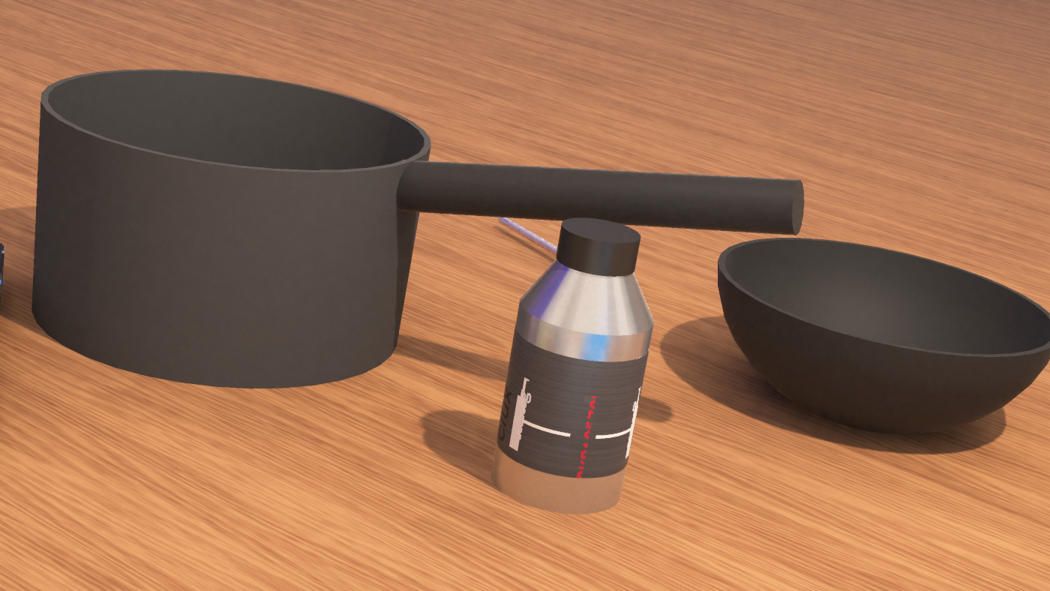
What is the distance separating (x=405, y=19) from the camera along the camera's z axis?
5.320ft

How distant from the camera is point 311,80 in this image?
1.307 metres

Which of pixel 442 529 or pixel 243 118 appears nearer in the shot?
pixel 442 529

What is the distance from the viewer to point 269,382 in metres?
0.729

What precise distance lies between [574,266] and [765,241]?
0.241 metres

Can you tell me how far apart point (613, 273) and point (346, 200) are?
0.433ft

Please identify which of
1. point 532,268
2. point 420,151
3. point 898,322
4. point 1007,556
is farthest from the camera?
point 532,268

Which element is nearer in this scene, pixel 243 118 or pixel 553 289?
pixel 553 289

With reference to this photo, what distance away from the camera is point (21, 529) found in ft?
1.908

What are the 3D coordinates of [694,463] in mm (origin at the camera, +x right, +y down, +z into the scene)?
(70, 70, 725)

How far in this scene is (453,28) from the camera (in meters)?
1.616

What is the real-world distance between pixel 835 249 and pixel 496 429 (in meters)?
0.241

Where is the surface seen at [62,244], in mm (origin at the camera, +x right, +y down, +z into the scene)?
(-192, -21, 728)

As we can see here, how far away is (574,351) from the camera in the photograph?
2.097 feet

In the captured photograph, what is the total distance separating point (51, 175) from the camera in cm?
72.8

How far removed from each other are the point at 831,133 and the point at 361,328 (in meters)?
0.761

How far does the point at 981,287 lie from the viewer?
85.8 centimetres
